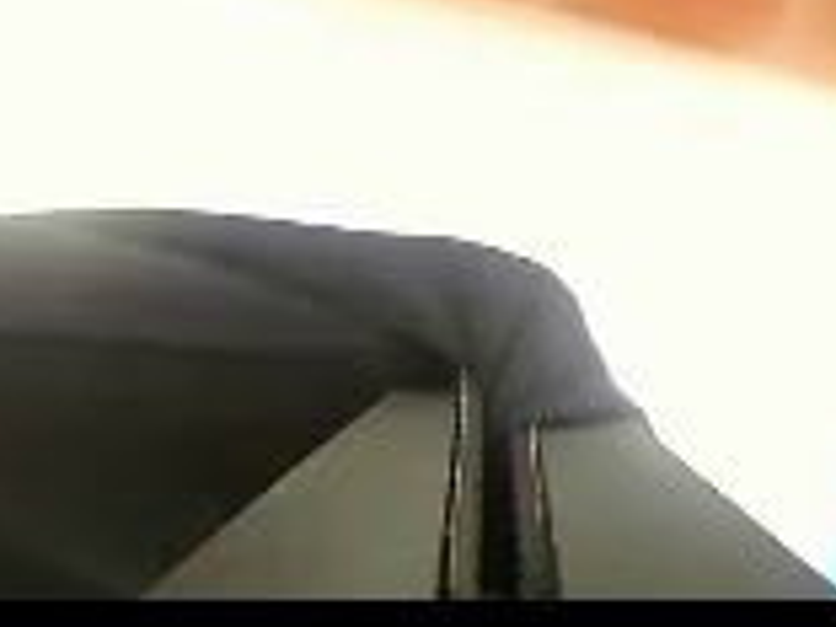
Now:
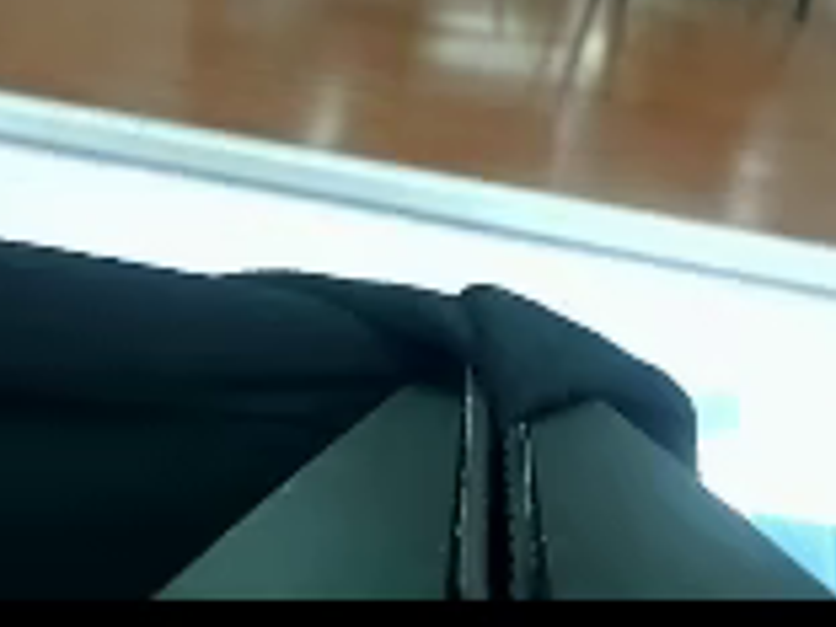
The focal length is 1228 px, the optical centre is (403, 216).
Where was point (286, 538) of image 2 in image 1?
on the gripper
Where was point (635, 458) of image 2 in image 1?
on the gripper
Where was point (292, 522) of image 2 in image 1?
on the gripper
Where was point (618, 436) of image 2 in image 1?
on the gripper
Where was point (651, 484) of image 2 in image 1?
on the gripper
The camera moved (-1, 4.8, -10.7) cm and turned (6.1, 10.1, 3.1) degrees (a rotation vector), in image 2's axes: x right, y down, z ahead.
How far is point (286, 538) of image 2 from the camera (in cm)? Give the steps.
Match in image 1: it moves with the camera, so can't triangulate
Estimated depth: about 11.3 cm
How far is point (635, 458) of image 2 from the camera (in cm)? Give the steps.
Match in image 1: it moves with the camera, so can't triangulate
Estimated depth: about 13.2 cm
